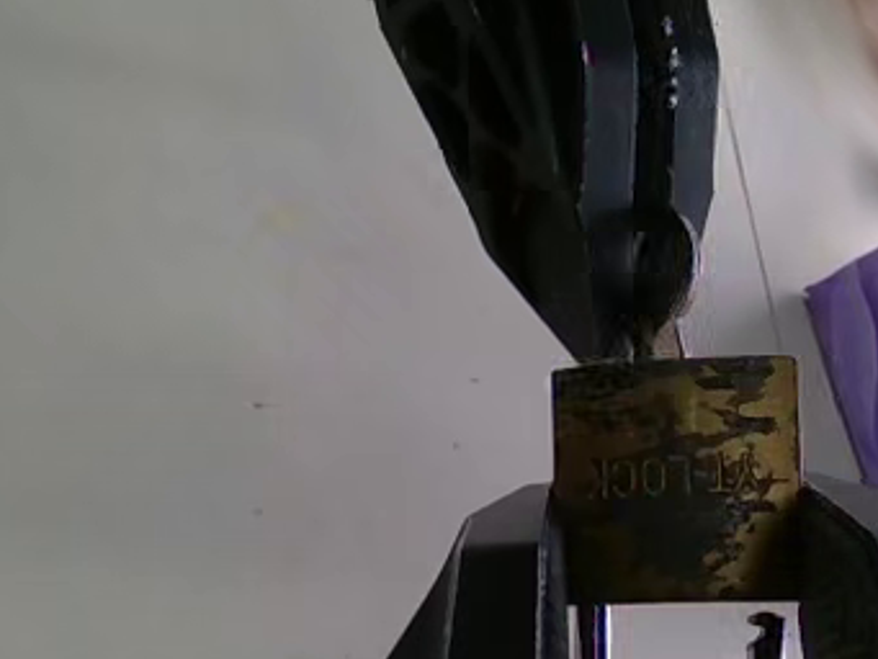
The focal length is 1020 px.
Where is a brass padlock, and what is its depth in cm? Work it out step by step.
Pixel: (681, 467)
Endpoints: (554, 484), (798, 476)
Span in the image = sqrt((798 - 554)**2 + (484 - 476)**2) = 244 px
True span ~ 2.3 cm
Depth = focal length * true span / span in the image = 1020 * 2.3 / 244 = 9.6 cm
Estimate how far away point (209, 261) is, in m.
0.196
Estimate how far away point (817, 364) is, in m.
0.315
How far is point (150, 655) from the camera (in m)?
0.159
